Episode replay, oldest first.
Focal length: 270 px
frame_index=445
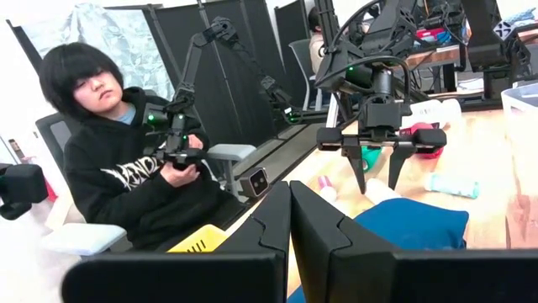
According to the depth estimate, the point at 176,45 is 8.5 ft from the camera.
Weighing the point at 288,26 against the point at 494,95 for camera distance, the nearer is the point at 494,95.
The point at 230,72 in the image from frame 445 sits 10.2 ft from the camera.
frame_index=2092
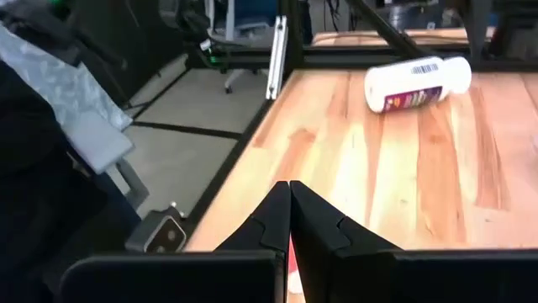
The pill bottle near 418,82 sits 1.2 ft from the camera.
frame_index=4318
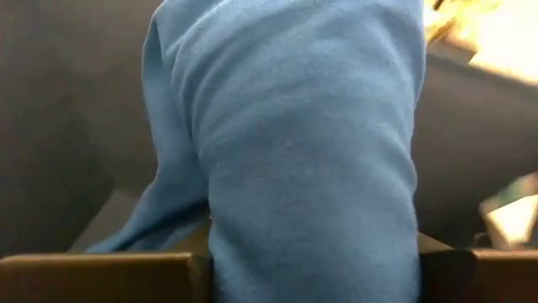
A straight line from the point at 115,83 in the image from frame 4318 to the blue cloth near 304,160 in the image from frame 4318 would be 0.8 ft long.
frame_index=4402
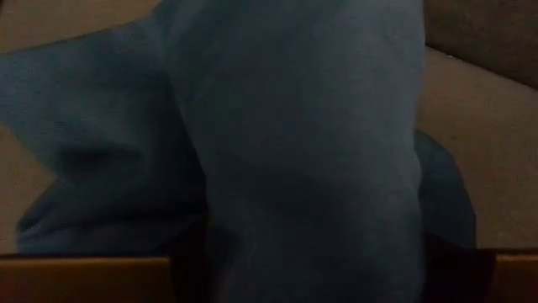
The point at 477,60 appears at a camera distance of 0.5 ft.
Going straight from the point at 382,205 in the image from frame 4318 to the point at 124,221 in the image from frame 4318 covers 1.1 ft.
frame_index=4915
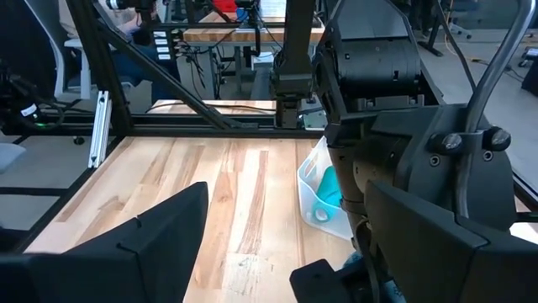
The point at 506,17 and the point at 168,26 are 17.9 ft apart.
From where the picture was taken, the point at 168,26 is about 4.9 ft away.
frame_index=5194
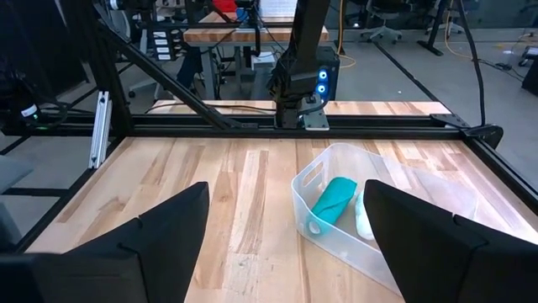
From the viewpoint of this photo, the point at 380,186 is 0.3 ft away.
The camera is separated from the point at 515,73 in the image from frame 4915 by 10.7 ft.
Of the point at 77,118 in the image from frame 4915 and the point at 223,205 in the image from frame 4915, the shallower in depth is the point at 223,205 in the image from frame 4915.
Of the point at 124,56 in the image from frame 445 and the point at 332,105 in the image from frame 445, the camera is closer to the point at 332,105 in the image from frame 445.
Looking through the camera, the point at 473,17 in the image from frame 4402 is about 0.4 ft away.
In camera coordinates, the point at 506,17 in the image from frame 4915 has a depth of 14.3 ft.
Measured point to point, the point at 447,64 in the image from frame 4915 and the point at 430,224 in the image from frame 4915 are 14.2 ft apart.
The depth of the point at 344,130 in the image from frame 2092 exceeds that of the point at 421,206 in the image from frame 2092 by 0.4 ft.
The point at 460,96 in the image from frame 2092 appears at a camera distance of 1.4 ft.
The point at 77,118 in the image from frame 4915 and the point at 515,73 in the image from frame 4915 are 14.5 ft apart.
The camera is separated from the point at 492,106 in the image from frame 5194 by 8.3 ft.
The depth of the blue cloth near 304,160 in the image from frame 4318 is 0.2 ft.
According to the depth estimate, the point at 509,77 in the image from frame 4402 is 0.5 ft from the camera.
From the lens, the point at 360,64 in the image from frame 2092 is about 1.7 ft away.
